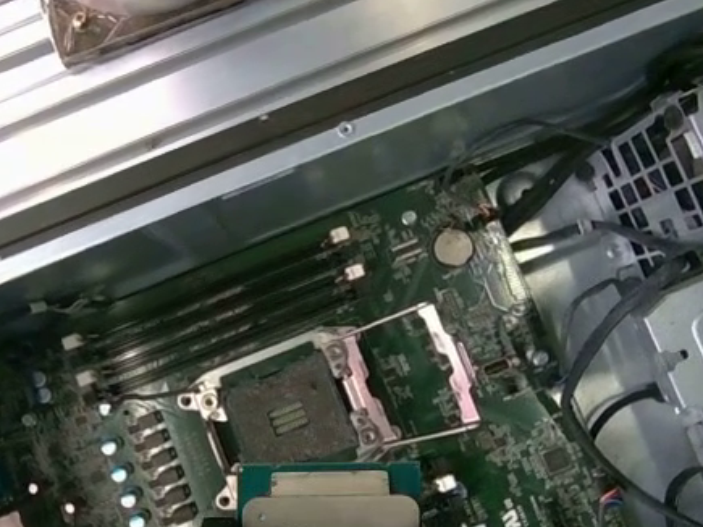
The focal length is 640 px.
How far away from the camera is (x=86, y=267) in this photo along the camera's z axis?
25.8cm

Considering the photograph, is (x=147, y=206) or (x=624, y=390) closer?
(x=147, y=206)

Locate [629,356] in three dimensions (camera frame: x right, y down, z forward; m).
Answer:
(0.151, 0.051, 0.362)

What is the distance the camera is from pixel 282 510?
149 millimetres

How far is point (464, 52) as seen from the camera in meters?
0.205

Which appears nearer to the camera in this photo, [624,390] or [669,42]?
[669,42]

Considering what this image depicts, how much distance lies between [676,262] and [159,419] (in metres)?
0.255

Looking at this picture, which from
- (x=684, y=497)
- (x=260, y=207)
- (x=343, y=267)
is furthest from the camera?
(x=684, y=497)

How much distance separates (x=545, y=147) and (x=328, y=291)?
0.485 ft

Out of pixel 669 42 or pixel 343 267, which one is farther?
pixel 343 267

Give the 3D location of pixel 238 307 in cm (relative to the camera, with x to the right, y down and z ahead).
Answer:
(-6.0, 2.4, 33.4)

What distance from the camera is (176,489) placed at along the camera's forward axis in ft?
1.035

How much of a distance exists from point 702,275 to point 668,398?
0.053 metres

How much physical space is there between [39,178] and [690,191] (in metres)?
0.334

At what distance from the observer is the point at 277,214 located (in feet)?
0.980

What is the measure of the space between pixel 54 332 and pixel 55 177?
0.301ft

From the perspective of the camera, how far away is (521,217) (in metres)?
0.363

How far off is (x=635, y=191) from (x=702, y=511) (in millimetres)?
177

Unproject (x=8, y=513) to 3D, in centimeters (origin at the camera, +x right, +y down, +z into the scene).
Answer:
(-16.4, 12.0, 28.7)

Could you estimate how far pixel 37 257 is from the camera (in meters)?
0.188

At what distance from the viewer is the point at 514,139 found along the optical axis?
35.4 cm

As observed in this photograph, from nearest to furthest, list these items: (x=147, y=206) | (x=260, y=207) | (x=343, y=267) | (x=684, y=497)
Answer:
(x=147, y=206), (x=260, y=207), (x=343, y=267), (x=684, y=497)

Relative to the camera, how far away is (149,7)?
36.1 cm
